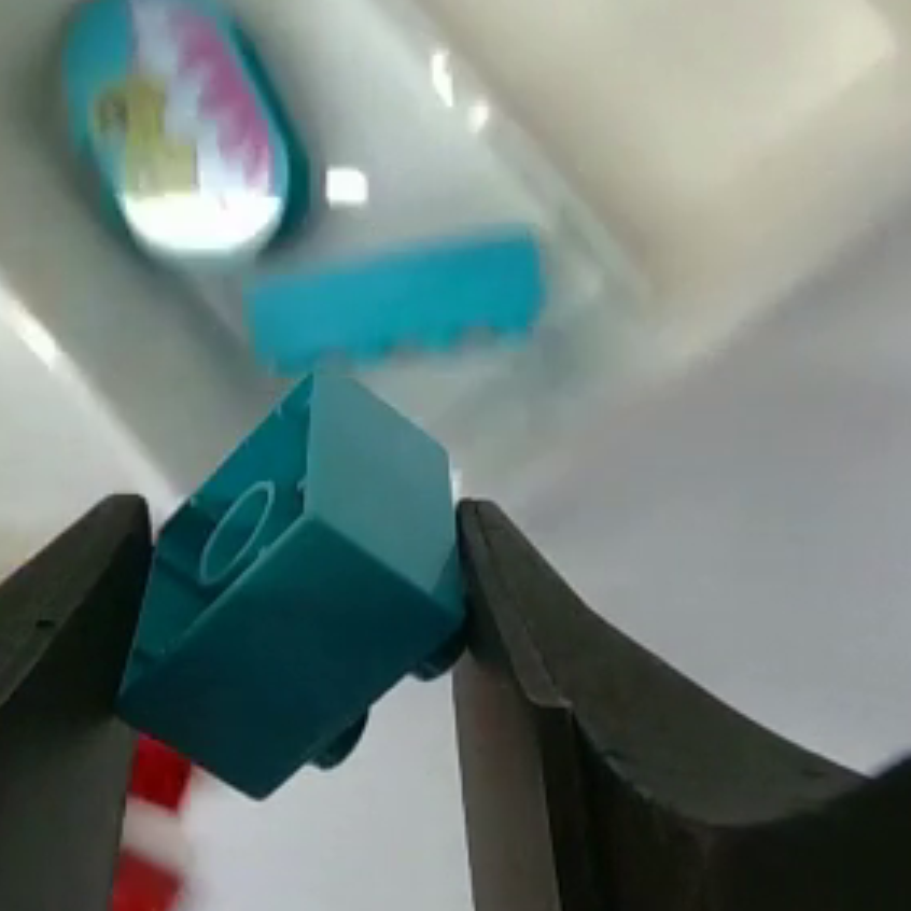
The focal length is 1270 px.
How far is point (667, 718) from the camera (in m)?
0.083
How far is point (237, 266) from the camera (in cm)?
30.1
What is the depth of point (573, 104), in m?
0.294
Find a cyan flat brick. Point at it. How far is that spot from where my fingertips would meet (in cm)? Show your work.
Where the fingertips would meet: pixel (298, 532), depth ≈ 14.9 cm
Cyan flat brick: pixel (395, 295), depth ≈ 26.8 cm
Ahead = object depth - fingertip depth = 26.8 - 14.9 = 11.9 cm
Right of the fingertips ≈ 1.6 cm
Down from the fingertips ≈ -3.4 cm
Distance = √(ahead² + right² + down²) = √(11.9² + 1.6² + (-3.4)²) = 12.5 cm
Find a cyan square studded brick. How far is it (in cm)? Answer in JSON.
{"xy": [295, 583], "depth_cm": 11.6}
